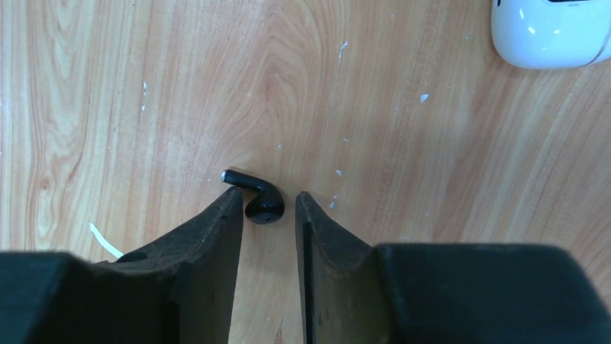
Taken left-right from the claw, the white charging case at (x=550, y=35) is located 0.097 metres right.
